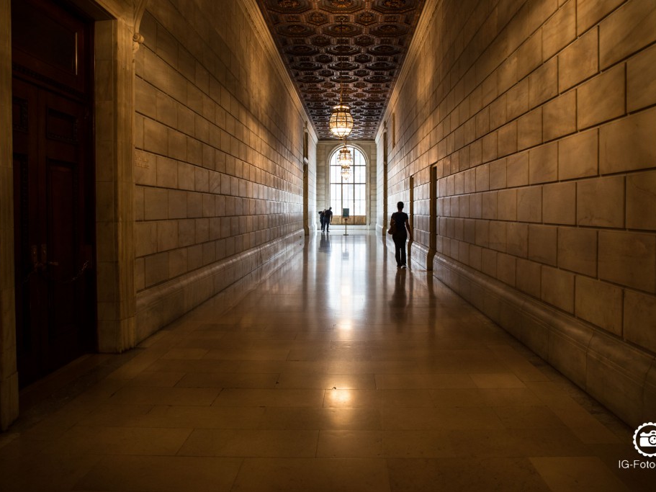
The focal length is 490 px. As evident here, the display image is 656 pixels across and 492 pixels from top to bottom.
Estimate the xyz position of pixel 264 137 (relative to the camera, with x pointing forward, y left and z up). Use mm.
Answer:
(12992, 1687, 2881)

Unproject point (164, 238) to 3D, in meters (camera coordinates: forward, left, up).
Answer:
(6.03, 2.01, 0.09)

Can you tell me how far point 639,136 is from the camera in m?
3.08

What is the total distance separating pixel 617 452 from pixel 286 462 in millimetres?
1901

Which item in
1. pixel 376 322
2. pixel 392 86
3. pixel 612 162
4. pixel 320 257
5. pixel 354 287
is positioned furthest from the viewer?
pixel 392 86

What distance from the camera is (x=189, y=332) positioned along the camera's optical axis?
5.64 m

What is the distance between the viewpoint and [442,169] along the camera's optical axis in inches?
385

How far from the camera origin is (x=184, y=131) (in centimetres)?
671

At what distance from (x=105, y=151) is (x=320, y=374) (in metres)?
2.96

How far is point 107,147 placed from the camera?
15.6 ft

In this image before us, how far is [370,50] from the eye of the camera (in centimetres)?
1468

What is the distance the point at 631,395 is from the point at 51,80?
4950 millimetres

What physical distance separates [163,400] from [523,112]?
4.48 metres

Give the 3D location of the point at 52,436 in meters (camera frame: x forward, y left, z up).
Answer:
(3.03, 1.70, -1.18)

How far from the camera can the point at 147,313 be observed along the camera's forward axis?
542cm

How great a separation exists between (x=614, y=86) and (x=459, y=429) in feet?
8.46

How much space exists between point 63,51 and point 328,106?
18.9 m

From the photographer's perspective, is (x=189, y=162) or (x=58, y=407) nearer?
(x=58, y=407)

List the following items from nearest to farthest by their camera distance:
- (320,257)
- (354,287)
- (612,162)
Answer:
(612,162) < (354,287) < (320,257)

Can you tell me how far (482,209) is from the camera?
6.90 meters

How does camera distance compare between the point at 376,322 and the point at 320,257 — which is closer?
the point at 376,322

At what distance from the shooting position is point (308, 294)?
8.00m

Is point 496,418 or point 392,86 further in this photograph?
point 392,86
